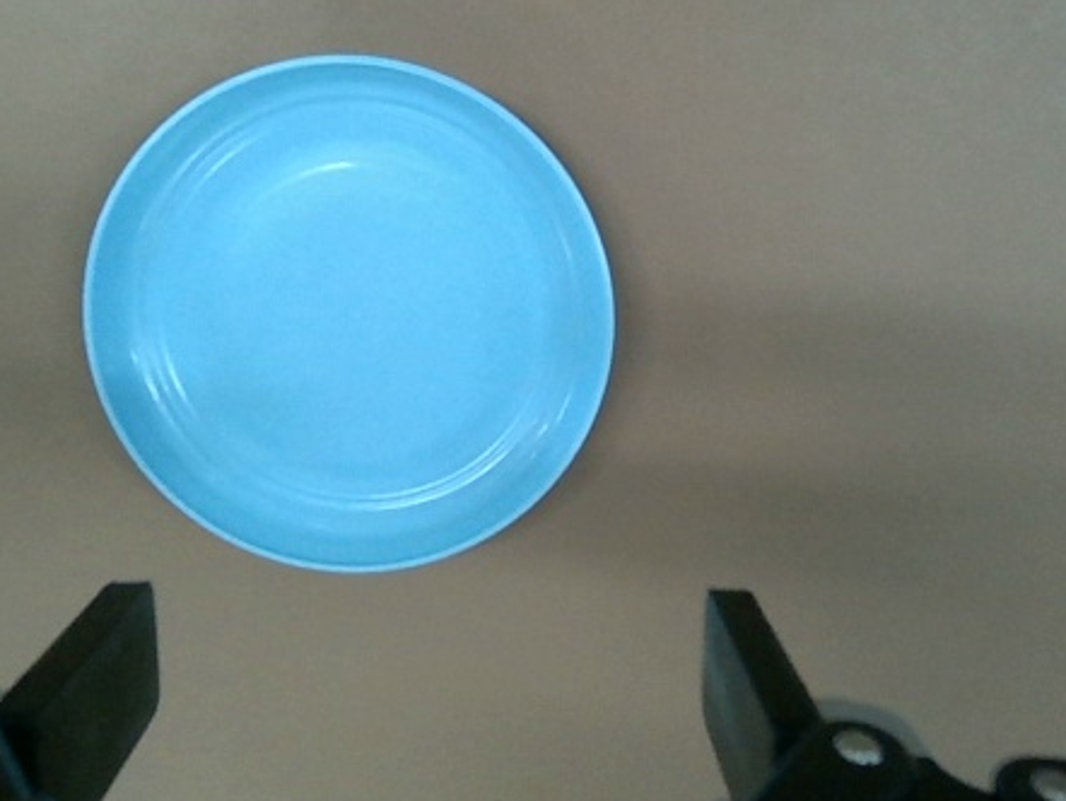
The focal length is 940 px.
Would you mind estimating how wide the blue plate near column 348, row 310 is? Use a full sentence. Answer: The blue plate near column 348, row 310 is roughly 20.0 cm across.
